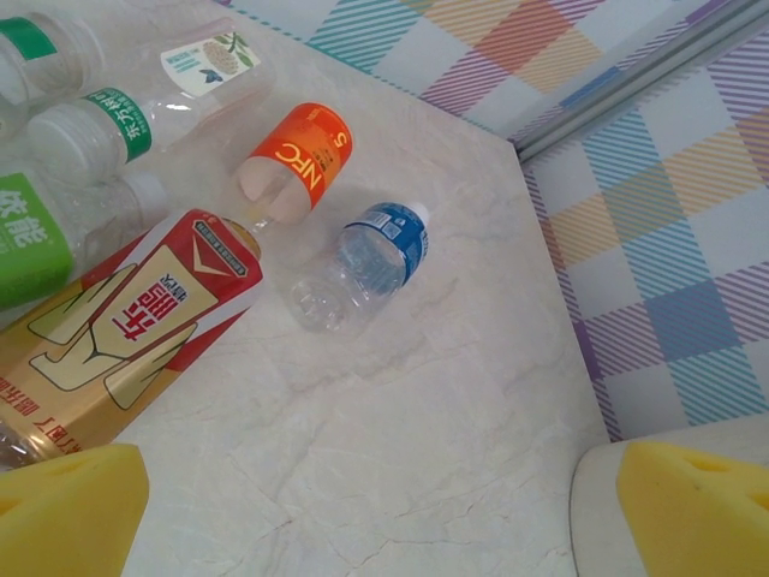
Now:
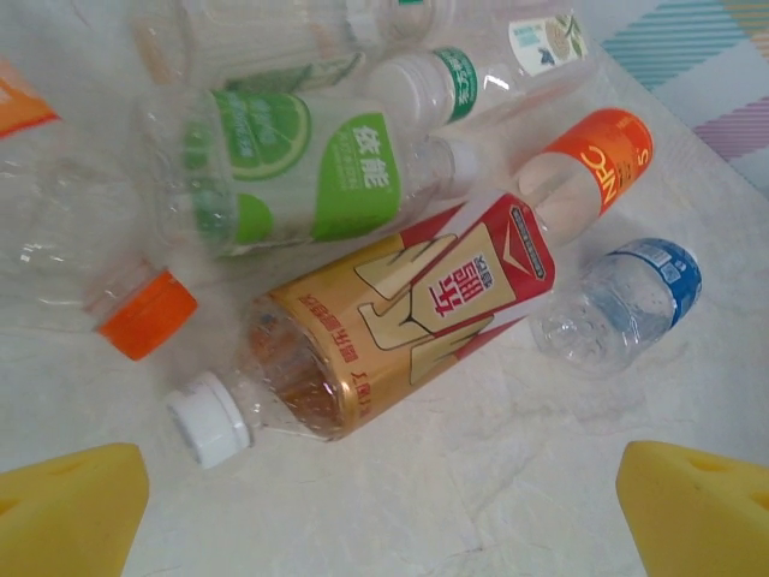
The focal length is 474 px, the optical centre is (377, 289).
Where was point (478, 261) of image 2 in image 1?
[166, 280]
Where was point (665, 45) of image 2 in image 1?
[361, 32]
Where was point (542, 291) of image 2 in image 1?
[250, 285]
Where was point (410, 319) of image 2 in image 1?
[95, 353]
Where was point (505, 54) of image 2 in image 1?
[164, 83]
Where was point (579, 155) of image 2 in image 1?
[274, 154]
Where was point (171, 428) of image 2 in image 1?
out of view
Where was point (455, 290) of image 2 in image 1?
[145, 313]
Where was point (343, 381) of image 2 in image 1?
[27, 434]
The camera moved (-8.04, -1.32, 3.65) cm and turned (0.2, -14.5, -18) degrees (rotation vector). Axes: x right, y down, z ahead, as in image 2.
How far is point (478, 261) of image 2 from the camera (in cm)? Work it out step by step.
In image 1: (166, 280)
Lens distortion: small
With the camera's turn undone = (166, 280) rotated by (-0.2, 14.5, 18) degrees = (308, 240)
Shift in x = 308 − 478 = -170 px
Pixels from centre = 308 − 377 = -69 px
Depth = (focal length × move right − pixels from centre × move ahead) / shift = (474 × (-8.04) − (-69) × 3.65) / (-170) = (-3810.96 − (-251.85)) / (-170) = -3559.11 / (-170) = 20.9 cm
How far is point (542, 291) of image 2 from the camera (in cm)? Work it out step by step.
In image 1: (250, 285)
Lens distortion: small
With the camera's turn undone = (250, 285) rotated by (-0.2, 14.5, 18) degrees = (378, 267)
Shift in x = 378 − 542 = -164 px
Pixels from centre = 378 − 377 = 1 px
Depth = (focal length × move right − pixels from centre × move ahead) / shift = (474 × (-8.04) − 1 × 3.65) / (-164) = (-3810.96 − 3.65) / (-164) = -3814.61 / (-164) = 23.3 cm
